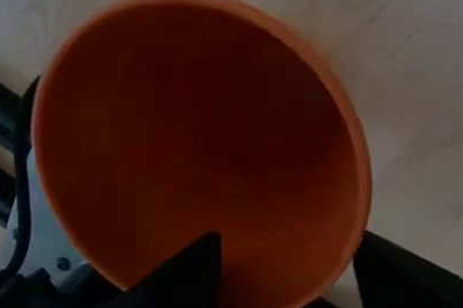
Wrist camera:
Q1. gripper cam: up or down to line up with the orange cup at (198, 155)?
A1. up

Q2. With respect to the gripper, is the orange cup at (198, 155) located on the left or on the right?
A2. left

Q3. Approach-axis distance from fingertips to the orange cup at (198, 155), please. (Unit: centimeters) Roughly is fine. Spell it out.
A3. four centimetres

